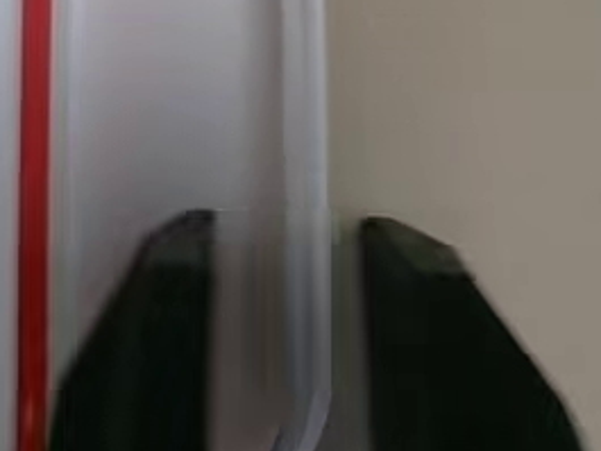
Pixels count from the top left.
Operator: The spot at pixel (x=432, y=397) is how far from the spot at pixel (x=407, y=397) in cm?
Robot: 0.5 cm
Operator: Do you think the spot at pixel (x=223, y=80) or the spot at pixel (x=529, y=397) is closer to the camera?
Robot: The spot at pixel (x=529, y=397)
Operator: I'd like to know which is nearer the camera: the spot at pixel (x=407, y=397) or the spot at pixel (x=577, y=363).
Robot: The spot at pixel (x=407, y=397)
Operator: Quick one: depth of the spot at pixel (x=432, y=397) in cm?
Robot: 8.8 cm
Operator: Give the depth of the spot at pixel (x=243, y=189) relative to the camera. Measure in cm.
Robot: 12.6 cm
